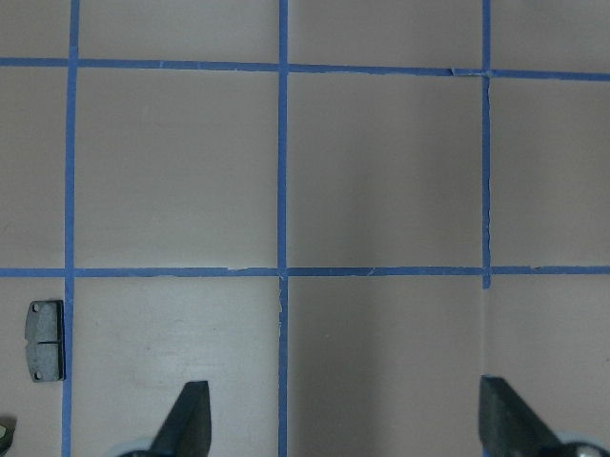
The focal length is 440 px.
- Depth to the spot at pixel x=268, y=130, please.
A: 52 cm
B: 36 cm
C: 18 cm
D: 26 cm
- A
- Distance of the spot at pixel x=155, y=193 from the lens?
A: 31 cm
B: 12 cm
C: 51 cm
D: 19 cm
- C
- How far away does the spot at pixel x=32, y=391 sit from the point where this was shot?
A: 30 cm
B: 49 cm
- B
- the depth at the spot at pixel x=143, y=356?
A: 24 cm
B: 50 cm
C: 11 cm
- B
